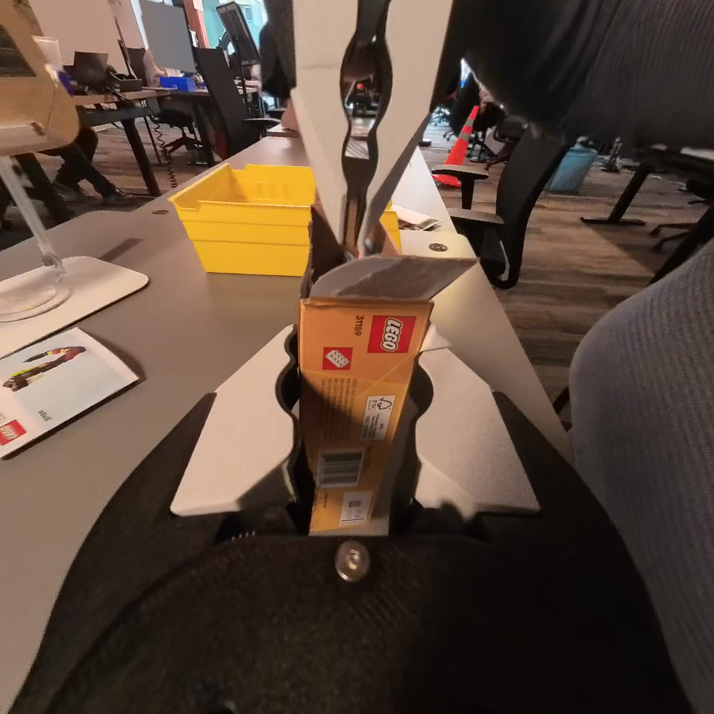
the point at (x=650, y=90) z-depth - 22.2 centimetres
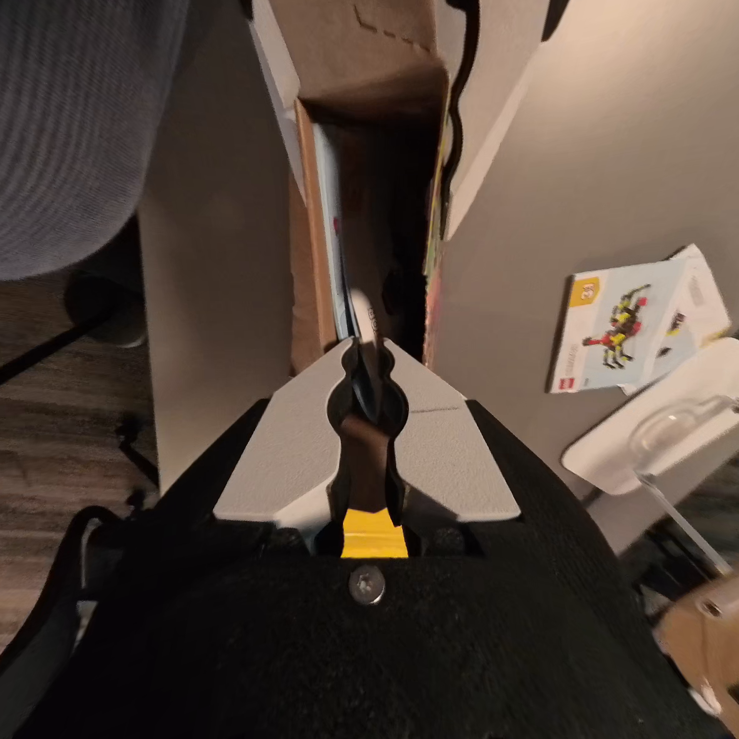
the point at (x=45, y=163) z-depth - 12.3 centimetres
